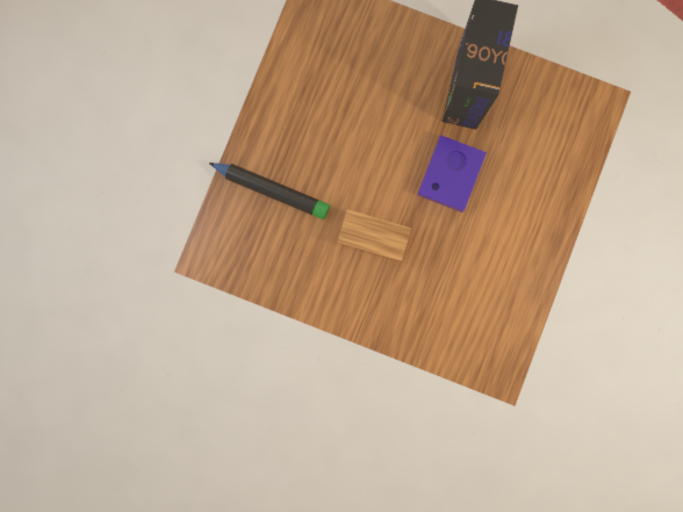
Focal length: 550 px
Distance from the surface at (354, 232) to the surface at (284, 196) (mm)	88
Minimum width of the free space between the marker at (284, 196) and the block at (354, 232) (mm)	21
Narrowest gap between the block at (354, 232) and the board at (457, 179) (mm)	39
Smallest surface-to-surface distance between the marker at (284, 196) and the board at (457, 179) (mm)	98
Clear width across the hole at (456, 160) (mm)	22
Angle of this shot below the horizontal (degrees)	85
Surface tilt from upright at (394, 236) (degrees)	90
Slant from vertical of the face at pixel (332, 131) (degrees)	90
